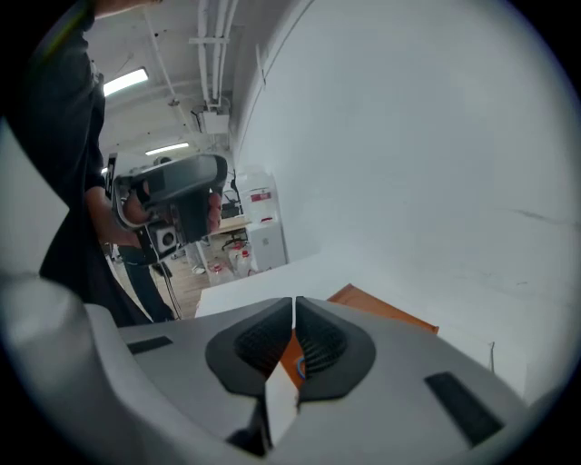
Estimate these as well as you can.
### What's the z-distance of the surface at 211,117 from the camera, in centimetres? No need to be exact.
The depth is 188 centimetres.

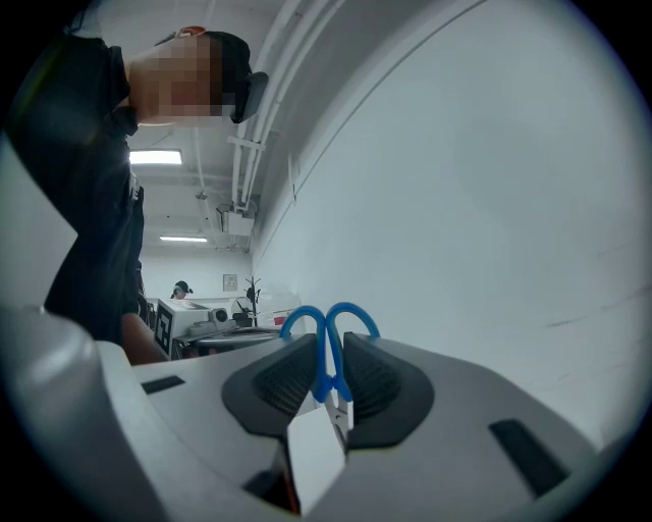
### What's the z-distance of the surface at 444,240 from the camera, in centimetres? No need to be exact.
The depth is 36 centimetres.

